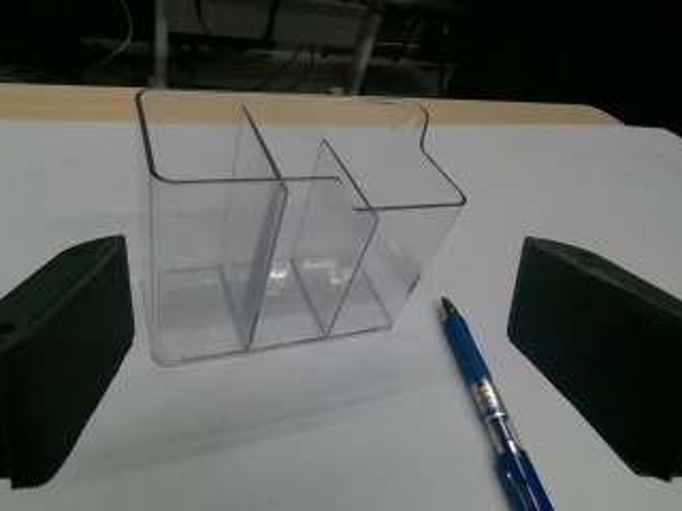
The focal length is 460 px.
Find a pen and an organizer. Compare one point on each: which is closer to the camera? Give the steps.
Pen: pixel (518, 480), depth ≈ 19.3 cm
Organizer: pixel (303, 207), depth ≈ 16.3 cm
Comparison: 16.3 < 19.3
Answer: organizer
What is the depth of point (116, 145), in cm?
32.4
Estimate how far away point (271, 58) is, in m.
2.08
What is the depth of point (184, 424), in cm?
19.1
